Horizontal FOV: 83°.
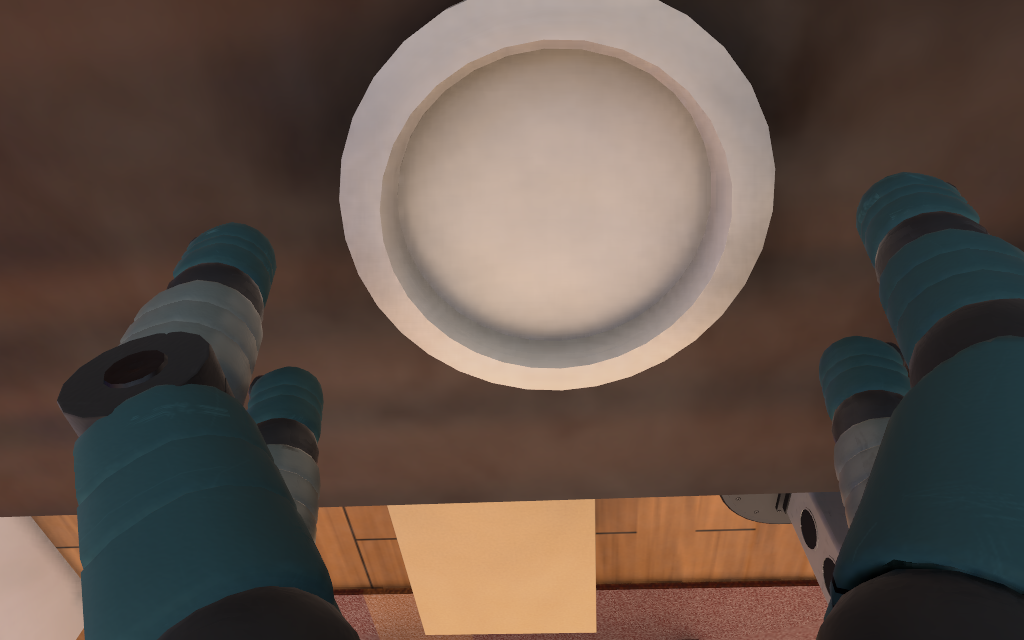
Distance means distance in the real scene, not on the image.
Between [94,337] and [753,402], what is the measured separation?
20.1 cm

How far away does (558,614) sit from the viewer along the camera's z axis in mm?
1176

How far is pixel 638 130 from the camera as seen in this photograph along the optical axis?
131mm

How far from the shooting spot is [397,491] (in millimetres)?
208

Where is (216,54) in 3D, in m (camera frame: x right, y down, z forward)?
(-0.066, -0.060, 0.131)

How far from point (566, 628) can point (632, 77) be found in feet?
4.201

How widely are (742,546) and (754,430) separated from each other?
4.703 ft

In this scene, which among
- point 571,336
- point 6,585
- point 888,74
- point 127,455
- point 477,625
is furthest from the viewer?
point 6,585

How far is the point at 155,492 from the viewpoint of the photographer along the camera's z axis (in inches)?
2.17

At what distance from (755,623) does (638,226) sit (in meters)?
1.767

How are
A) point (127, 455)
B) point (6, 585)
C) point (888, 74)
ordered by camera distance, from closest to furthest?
point (127, 455)
point (888, 74)
point (6, 585)

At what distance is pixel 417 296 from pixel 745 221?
3.14 inches

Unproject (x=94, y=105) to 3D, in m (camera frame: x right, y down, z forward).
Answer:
(-0.099, -0.051, 0.138)

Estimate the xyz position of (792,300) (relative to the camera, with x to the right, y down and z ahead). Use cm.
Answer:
(7.7, -0.5, 16.0)

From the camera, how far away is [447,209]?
0.143 metres

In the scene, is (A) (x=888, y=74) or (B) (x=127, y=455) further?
(A) (x=888, y=74)

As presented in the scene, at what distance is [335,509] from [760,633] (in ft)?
3.901

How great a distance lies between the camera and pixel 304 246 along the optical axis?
0.156 meters

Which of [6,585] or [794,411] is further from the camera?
[6,585]

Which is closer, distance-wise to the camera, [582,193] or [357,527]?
[582,193]

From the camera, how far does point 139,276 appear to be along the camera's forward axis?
0.535 ft

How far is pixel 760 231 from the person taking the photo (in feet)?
0.443

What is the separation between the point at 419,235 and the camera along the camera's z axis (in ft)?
0.482
